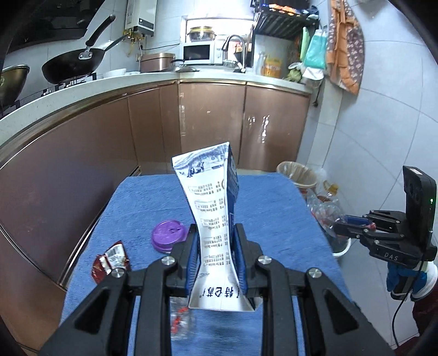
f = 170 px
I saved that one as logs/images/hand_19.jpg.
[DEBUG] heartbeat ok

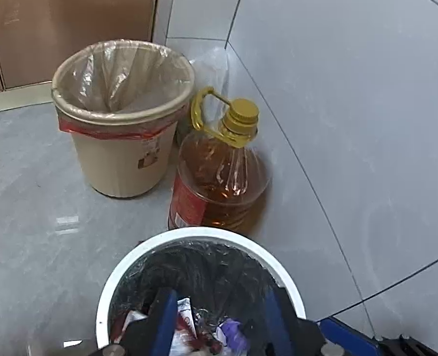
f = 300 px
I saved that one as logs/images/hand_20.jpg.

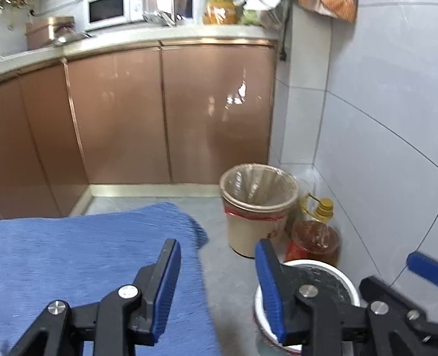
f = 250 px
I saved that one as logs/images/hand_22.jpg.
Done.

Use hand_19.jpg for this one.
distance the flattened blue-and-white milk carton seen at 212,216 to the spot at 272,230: 30.8 cm
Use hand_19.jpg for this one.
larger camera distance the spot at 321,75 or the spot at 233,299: the spot at 321,75
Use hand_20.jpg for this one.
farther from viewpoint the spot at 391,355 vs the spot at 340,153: the spot at 340,153
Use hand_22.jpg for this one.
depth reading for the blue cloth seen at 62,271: 29.5 cm
